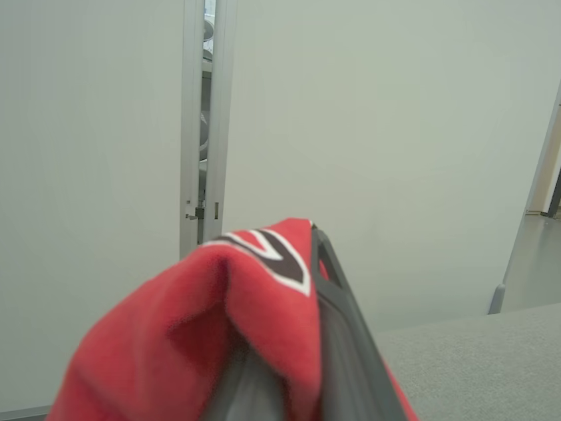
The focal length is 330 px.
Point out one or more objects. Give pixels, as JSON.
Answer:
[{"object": "jersey", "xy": [166, 358]}]

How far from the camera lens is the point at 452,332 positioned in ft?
1.580

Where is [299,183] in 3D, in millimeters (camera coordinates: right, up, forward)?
(41, 56, 673)

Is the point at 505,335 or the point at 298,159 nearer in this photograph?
the point at 505,335

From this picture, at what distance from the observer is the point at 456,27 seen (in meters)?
0.678

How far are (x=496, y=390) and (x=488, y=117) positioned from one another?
0.660m

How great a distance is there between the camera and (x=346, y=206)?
28.45 inches

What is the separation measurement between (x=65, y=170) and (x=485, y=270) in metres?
1.072

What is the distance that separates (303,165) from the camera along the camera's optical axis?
2.175 ft

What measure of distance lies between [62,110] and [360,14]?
0.543 meters

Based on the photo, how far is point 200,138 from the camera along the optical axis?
0.596 m

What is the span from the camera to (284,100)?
0.613 meters

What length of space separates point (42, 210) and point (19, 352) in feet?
0.894

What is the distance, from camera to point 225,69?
0.566 meters

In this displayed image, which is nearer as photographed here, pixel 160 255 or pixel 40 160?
pixel 40 160

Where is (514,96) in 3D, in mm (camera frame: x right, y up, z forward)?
(593, 289, 788)

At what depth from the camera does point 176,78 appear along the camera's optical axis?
55.2 centimetres

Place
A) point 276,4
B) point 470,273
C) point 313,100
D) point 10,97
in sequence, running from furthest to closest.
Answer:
point 470,273 → point 313,100 → point 276,4 → point 10,97
